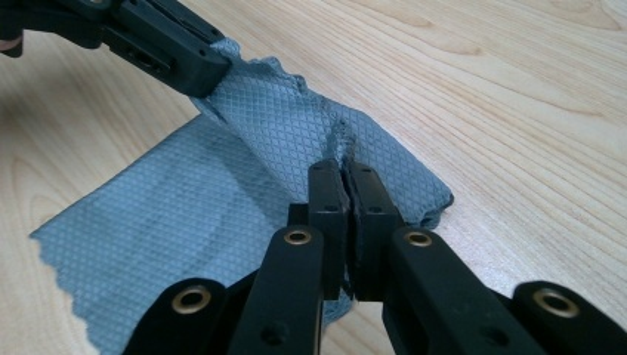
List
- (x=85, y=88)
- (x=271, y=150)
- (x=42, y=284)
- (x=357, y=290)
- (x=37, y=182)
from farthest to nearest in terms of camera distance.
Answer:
1. (x=85, y=88)
2. (x=37, y=182)
3. (x=42, y=284)
4. (x=271, y=150)
5. (x=357, y=290)

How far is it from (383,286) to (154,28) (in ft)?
0.365

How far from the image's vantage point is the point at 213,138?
0.164 m

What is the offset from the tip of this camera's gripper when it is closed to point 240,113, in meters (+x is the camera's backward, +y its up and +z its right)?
(-0.011, 0.033, -0.037)

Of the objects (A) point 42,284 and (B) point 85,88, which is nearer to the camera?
(A) point 42,284

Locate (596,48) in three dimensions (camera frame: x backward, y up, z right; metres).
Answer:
(-0.172, 0.070, 0.153)

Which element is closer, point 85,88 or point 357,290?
point 357,290

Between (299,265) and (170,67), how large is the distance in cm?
9.8

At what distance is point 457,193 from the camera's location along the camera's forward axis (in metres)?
0.143

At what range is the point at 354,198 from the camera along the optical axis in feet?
0.277

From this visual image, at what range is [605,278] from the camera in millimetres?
123

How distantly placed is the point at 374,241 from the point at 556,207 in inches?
4.28

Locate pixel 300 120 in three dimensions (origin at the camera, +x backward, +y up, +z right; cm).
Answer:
(-11.5, 2.1, -0.4)

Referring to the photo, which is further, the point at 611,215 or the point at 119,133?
the point at 119,133

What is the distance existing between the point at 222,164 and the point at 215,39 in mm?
58

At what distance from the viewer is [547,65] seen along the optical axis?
16.9 cm

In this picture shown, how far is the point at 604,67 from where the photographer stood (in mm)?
166

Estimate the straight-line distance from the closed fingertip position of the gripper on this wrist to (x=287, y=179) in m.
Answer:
0.019

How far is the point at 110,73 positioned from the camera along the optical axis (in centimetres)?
19.7

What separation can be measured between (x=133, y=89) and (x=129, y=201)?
0.246 feet

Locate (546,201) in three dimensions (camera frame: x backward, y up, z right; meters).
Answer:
(-0.138, -0.010, 0.101)

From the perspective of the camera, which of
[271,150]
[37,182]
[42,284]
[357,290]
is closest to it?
[357,290]

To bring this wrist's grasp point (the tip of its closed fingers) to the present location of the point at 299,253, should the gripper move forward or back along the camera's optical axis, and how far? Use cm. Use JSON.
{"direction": "back", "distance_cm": 4.7}

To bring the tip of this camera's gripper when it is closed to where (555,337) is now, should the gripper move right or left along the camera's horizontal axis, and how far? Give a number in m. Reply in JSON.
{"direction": "right", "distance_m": 0.029}

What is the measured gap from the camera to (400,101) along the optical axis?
6.60 inches

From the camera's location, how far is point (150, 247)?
144mm

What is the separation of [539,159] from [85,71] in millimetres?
259
